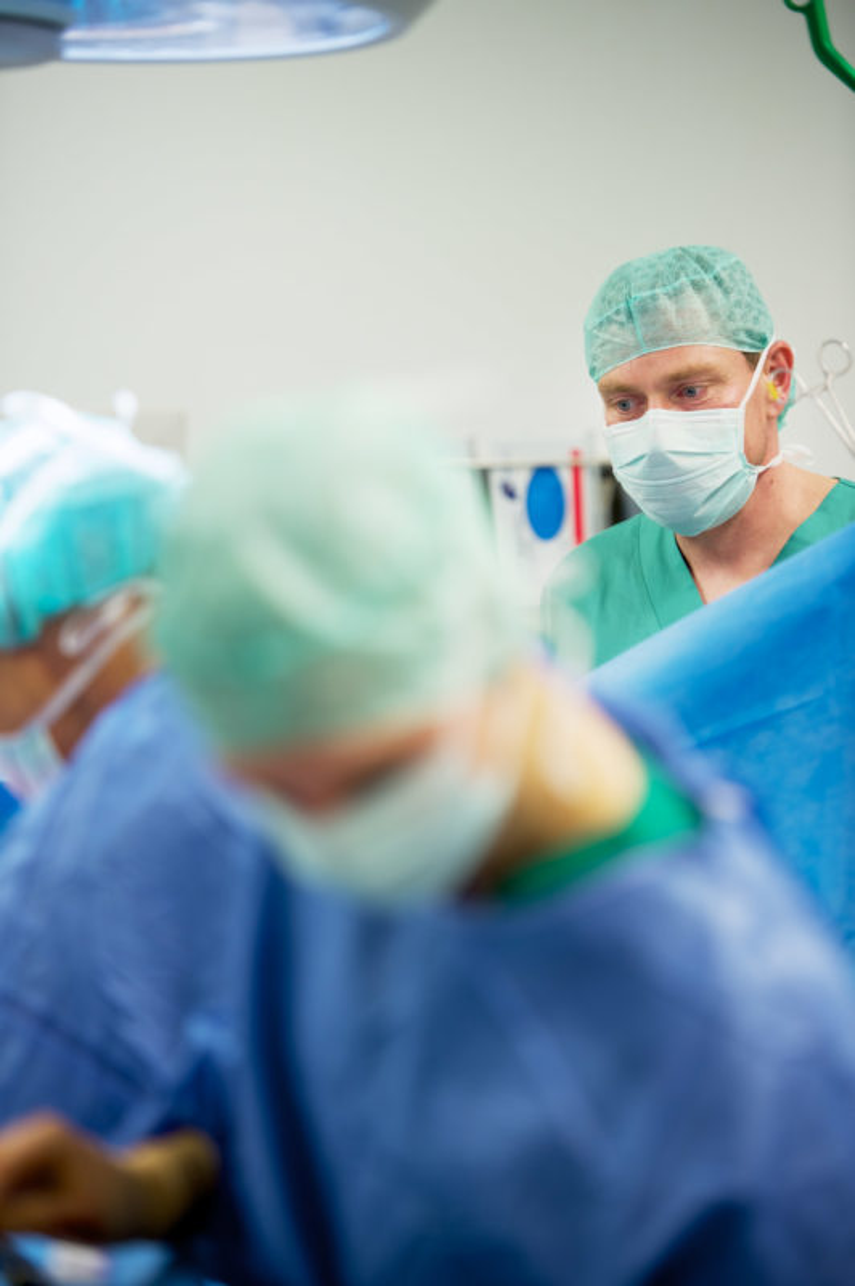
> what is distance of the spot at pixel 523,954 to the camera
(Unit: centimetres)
148.8 cm
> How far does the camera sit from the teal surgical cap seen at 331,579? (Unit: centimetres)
143.2 cm
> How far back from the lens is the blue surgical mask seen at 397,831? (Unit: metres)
1.428 m
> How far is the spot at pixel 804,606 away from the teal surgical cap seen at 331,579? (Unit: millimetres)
799 mm
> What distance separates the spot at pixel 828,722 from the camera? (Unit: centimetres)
208.7 cm
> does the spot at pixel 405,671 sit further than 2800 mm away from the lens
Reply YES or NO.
NO
